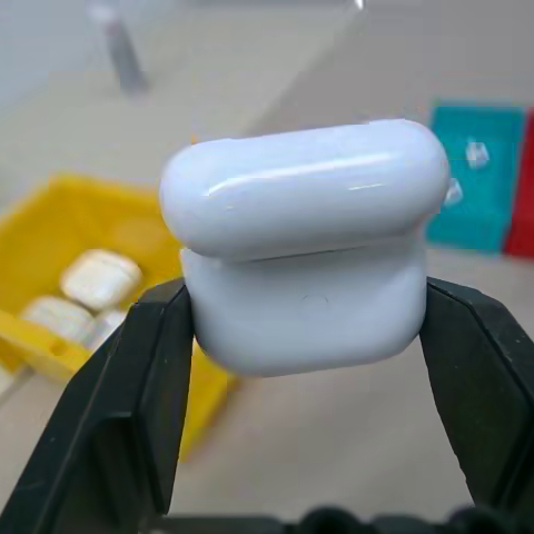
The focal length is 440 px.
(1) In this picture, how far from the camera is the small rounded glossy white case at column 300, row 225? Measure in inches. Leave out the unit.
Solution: 2.9
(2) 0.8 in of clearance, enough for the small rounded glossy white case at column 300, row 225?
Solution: No.
